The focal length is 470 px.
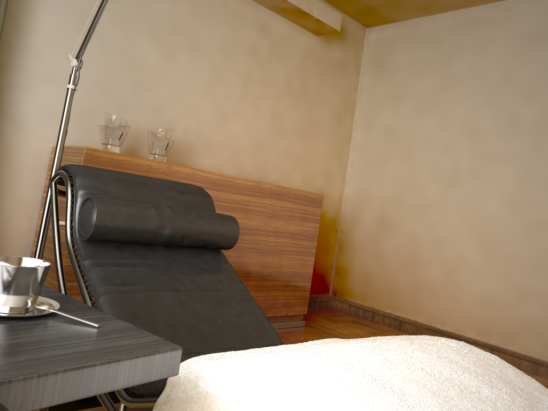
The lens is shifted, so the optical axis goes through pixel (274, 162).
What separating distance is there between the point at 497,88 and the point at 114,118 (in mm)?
2584

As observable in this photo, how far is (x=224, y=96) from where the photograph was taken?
3186 millimetres

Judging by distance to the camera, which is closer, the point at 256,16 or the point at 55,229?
the point at 55,229

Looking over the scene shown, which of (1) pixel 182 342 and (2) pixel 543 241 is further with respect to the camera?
(2) pixel 543 241

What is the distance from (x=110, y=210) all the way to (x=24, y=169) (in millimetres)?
1201

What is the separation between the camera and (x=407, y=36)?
394 cm

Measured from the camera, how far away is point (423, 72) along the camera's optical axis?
377cm

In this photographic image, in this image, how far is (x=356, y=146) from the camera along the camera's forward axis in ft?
13.5

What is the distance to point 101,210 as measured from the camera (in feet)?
4.57

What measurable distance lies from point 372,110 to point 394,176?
628 millimetres

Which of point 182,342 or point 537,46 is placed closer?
point 182,342

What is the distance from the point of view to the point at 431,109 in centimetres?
367

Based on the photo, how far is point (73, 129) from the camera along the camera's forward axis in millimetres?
2504

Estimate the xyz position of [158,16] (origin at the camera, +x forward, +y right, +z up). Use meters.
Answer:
(2.83, -0.69, 0.87)

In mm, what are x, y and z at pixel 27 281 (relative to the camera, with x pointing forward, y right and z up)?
(769, -401, -192)

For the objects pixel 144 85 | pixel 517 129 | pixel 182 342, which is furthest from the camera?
pixel 517 129

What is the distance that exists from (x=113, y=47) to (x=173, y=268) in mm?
1577

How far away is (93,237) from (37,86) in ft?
4.33

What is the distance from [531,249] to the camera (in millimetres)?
2995

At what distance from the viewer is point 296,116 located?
3.67m

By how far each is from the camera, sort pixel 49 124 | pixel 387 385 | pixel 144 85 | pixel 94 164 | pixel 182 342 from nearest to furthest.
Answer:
pixel 387 385 < pixel 182 342 < pixel 94 164 < pixel 49 124 < pixel 144 85

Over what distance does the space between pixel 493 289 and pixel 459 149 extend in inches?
39.2

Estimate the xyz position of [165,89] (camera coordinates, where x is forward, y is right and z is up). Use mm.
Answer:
(2873, -662, 446)
